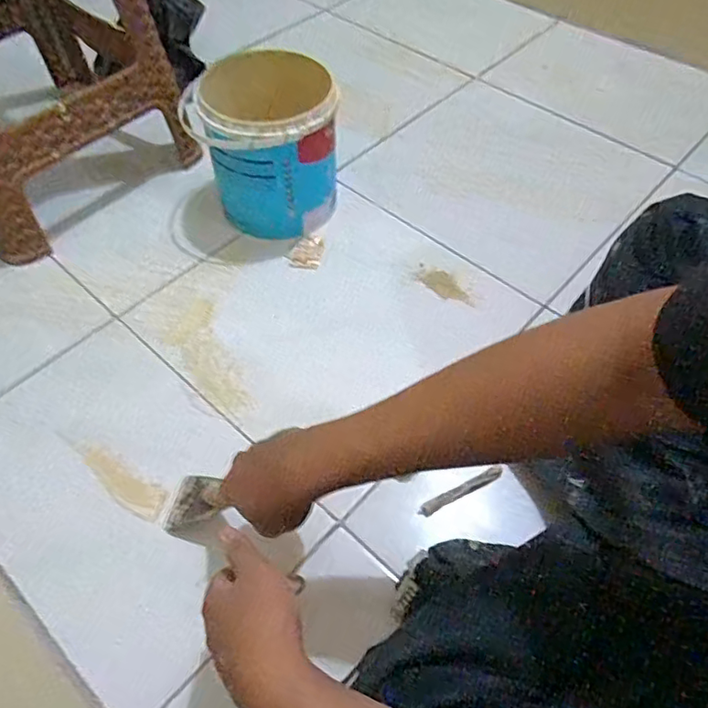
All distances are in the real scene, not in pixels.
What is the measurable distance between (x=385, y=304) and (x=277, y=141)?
9.81 inches

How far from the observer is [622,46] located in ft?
3.817

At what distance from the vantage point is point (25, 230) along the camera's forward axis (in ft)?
2.564

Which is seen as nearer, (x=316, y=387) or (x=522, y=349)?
(x=522, y=349)

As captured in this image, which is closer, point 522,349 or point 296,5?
point 522,349

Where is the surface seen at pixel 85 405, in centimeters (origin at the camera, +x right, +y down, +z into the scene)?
(-31.6, 6.1, 67.4)

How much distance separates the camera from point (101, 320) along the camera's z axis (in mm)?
750

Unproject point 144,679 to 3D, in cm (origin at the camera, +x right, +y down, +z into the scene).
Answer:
(-19.1, 29.5, 52.0)

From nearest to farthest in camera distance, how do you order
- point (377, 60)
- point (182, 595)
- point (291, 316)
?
1. point (182, 595)
2. point (291, 316)
3. point (377, 60)

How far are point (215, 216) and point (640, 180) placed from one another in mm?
688

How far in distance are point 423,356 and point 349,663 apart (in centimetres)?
36.5

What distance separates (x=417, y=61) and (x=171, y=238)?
27.05 inches

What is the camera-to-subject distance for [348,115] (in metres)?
1.348

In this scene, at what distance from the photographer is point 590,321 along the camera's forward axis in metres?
0.370

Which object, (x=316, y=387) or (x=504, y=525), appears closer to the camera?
(x=504, y=525)

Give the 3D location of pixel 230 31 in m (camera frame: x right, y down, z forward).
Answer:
(-0.342, -0.889, 1.580)

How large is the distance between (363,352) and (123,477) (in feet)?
1.047

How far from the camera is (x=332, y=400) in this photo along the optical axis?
693 mm

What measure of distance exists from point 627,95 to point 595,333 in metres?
1.001

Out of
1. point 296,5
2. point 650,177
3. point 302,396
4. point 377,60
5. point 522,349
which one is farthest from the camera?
point 296,5

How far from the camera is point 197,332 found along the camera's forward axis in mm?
746

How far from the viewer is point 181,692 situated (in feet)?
1.691

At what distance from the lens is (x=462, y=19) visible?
4.562 feet
